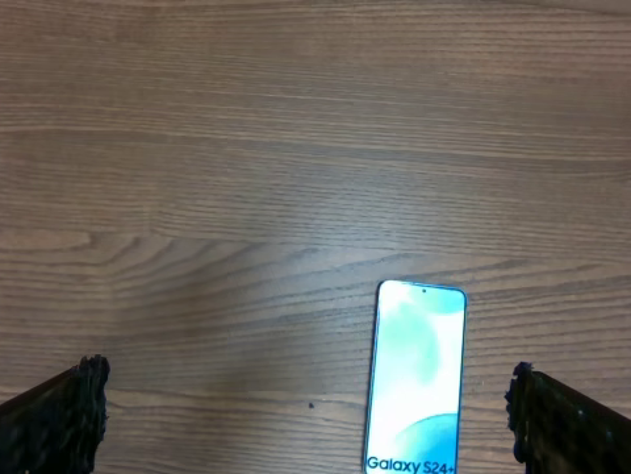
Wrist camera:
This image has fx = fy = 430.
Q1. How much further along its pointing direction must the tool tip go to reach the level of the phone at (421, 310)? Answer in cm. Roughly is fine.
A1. 22 cm

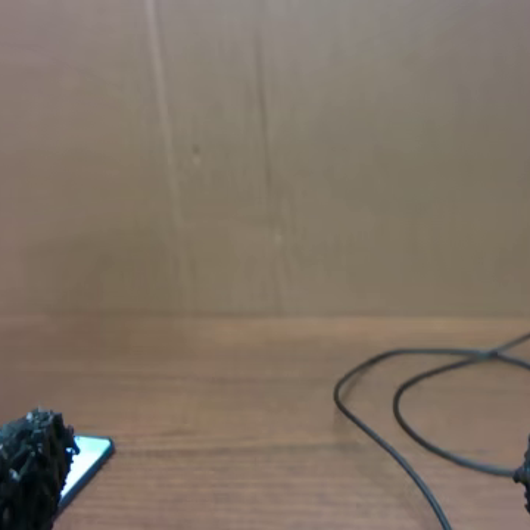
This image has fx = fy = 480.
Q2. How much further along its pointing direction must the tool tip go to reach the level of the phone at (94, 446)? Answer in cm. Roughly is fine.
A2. 24 cm

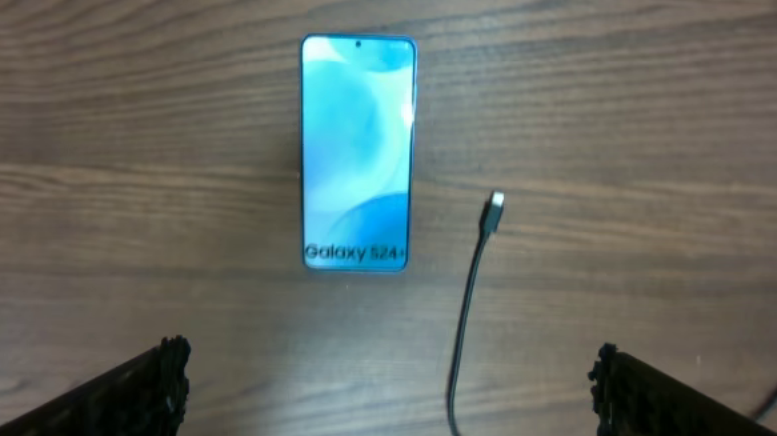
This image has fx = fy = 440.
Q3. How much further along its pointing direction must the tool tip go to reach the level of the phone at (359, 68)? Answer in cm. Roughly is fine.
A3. 22 cm

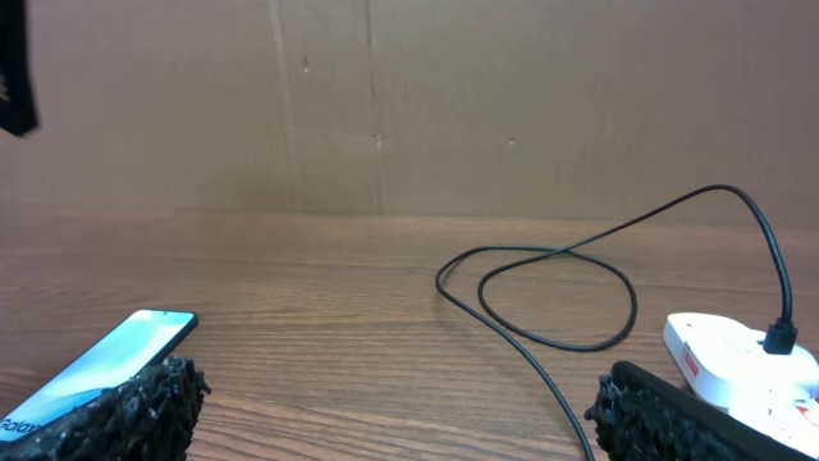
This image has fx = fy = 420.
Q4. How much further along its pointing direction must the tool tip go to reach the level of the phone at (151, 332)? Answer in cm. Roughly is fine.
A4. 25 cm

